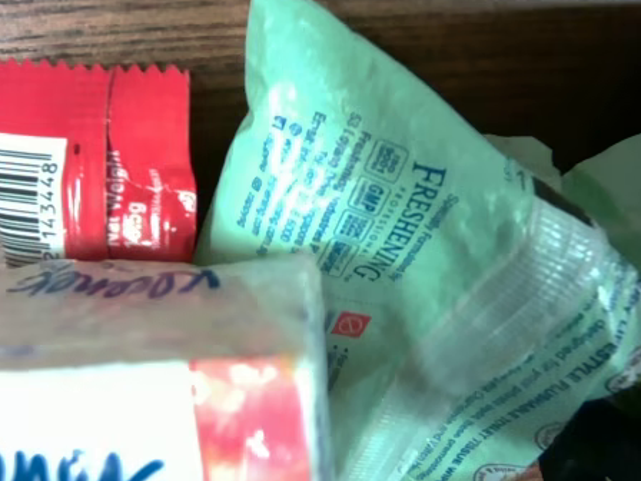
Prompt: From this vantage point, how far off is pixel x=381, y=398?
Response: 7.2 centimeters

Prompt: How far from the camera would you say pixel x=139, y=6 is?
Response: 7.6 centimeters

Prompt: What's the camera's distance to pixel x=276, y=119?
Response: 6.5 centimeters

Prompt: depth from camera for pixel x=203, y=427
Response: 5.0 centimeters

